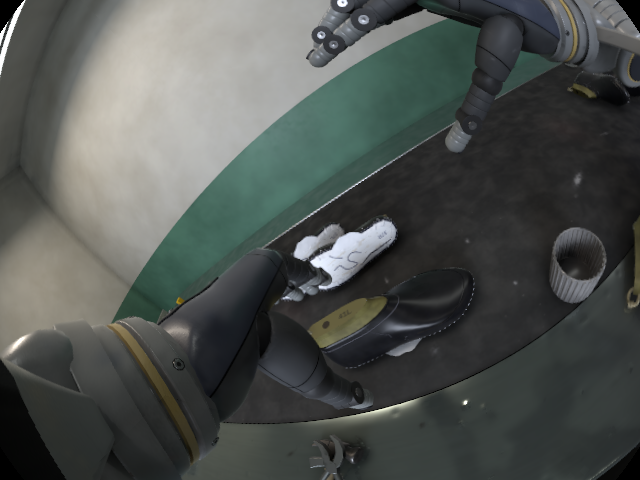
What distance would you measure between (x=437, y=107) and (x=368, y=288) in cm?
88.6

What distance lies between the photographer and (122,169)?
2.935 feet

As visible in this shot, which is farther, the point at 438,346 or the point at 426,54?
the point at 426,54

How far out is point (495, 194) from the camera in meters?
0.35

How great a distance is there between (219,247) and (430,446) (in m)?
1.30

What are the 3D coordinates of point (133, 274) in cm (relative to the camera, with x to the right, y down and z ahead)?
(-147.2, 27.2, 138.2)

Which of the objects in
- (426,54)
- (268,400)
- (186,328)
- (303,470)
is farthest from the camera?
(426,54)

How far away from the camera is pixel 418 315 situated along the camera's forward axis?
27.9 centimetres

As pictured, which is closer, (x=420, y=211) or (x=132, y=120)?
(x=420, y=211)

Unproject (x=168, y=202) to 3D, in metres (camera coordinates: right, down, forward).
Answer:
(-0.821, -0.203, 1.047)

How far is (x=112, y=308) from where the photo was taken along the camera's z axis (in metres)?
1.22

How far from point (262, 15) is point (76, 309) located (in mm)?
2106

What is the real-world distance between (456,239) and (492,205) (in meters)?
0.10

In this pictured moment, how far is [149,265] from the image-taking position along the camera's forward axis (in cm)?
132.0

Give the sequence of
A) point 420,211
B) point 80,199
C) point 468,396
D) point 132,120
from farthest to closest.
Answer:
point 80,199 > point 132,120 > point 420,211 > point 468,396

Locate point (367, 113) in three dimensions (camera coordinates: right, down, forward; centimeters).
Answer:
(19.7, -52.5, 84.1)

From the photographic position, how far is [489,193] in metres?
0.37

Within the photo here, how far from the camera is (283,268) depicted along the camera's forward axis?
0.433 feet

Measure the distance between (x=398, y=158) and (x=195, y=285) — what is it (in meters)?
1.26

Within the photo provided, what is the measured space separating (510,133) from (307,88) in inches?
28.92

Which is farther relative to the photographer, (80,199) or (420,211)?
(80,199)

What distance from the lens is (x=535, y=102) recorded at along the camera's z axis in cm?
38.8

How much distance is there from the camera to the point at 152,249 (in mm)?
1237
